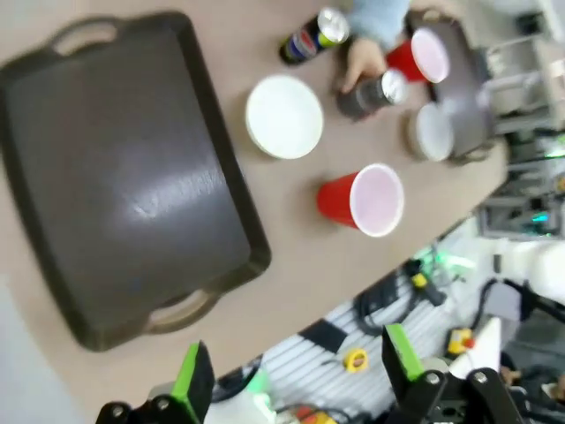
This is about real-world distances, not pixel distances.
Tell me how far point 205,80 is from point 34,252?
0.309 m

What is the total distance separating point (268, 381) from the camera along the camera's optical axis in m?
0.633

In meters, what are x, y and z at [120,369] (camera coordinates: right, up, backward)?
(-0.224, -0.211, -0.369)

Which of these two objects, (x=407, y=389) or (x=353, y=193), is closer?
(x=407, y=389)

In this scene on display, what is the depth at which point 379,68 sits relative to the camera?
1.516ft

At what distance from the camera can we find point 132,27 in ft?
1.113

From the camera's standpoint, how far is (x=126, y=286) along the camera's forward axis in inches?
14.53

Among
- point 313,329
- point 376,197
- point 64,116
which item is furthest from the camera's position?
point 313,329

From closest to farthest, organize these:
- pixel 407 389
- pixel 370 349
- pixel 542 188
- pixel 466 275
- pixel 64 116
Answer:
1. pixel 407 389
2. pixel 64 116
3. pixel 370 349
4. pixel 466 275
5. pixel 542 188

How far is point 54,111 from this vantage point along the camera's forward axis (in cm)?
31.1

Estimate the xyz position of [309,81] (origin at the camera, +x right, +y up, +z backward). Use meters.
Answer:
(0.044, 0.218, -0.486)

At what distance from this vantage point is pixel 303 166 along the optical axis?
0.486 m

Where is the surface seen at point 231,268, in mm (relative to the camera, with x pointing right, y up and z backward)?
(-70, -71, -436)

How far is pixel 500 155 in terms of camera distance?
0.831 meters

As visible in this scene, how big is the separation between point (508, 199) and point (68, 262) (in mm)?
2682

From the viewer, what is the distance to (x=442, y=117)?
0.584m

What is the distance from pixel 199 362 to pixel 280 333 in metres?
0.378

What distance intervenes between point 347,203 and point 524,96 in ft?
12.391

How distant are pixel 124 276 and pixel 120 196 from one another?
3.94 inches

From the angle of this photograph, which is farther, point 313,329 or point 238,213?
point 313,329

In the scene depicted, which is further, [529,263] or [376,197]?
[529,263]

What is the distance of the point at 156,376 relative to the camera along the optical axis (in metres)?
0.394

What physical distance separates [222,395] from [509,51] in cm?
402.1
